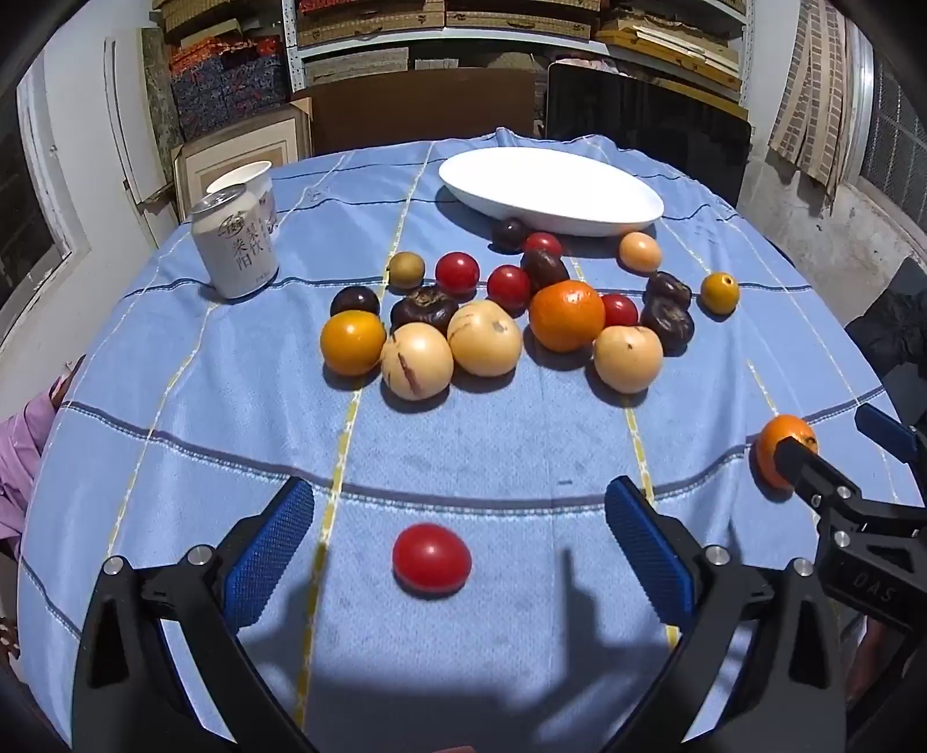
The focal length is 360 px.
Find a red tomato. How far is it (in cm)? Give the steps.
Location: (507, 286)
Endpoints: (487, 287), (530, 287)
Apparent size = 530 - 487 = 43 px
True size ~ 2.8 cm
Distance = focal length * true size / apparent size = 360 * 2.8 / 43 = 23.4 cm
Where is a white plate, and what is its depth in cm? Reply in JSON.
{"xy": [558, 192], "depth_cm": 38.1}
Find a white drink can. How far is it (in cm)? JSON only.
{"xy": [230, 231], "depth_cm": 21.7}
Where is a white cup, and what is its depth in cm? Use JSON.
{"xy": [255, 176], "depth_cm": 26.0}
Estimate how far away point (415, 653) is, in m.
0.114
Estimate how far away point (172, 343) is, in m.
0.231
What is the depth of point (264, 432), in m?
0.183
